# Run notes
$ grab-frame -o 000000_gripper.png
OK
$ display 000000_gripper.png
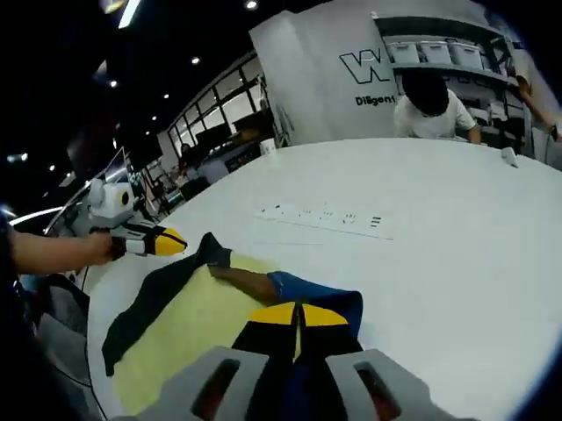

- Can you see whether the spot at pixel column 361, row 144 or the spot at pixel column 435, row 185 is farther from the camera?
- the spot at pixel column 361, row 144
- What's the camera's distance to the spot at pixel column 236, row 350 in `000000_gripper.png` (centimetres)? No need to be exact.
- about 6cm
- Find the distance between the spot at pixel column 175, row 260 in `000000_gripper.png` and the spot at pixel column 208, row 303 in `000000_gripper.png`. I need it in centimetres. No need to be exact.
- about 18cm
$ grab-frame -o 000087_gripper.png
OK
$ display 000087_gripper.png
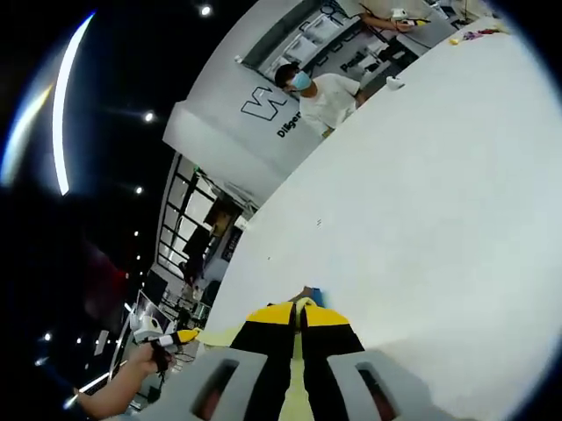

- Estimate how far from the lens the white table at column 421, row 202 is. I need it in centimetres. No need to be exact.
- about 20cm
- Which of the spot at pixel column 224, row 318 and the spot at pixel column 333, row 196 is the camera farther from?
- the spot at pixel column 224, row 318
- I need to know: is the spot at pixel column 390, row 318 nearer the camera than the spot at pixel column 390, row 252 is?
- yes
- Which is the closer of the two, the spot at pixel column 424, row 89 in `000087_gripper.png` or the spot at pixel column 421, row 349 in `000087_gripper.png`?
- the spot at pixel column 421, row 349 in `000087_gripper.png`
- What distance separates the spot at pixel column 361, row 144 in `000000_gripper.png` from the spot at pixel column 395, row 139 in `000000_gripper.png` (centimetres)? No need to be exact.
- about 17cm
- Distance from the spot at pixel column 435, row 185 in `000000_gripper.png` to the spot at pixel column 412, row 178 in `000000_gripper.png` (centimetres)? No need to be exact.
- about 6cm
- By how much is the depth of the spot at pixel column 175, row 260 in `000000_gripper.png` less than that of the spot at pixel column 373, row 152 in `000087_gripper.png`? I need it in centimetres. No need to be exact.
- 6cm
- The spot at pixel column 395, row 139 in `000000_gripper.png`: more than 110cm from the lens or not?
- no
